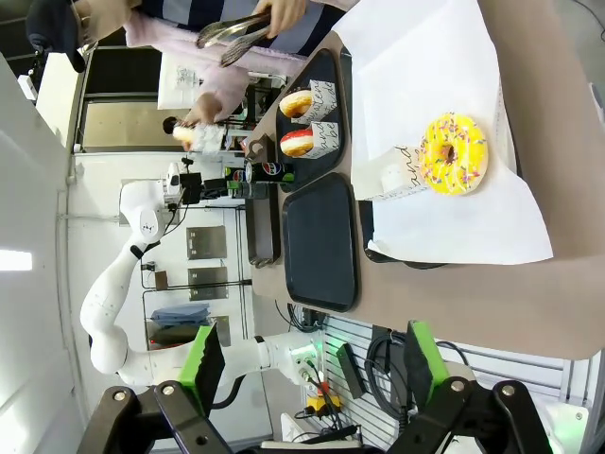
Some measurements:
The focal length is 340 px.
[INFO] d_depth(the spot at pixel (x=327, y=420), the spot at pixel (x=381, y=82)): 54.2 centimeters.
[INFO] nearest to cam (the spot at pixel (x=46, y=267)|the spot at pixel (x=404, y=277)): The spot at pixel (x=404, y=277).
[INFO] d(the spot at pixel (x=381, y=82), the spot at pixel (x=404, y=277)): 29.0 centimeters.
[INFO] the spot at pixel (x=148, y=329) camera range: 354.6 centimeters.
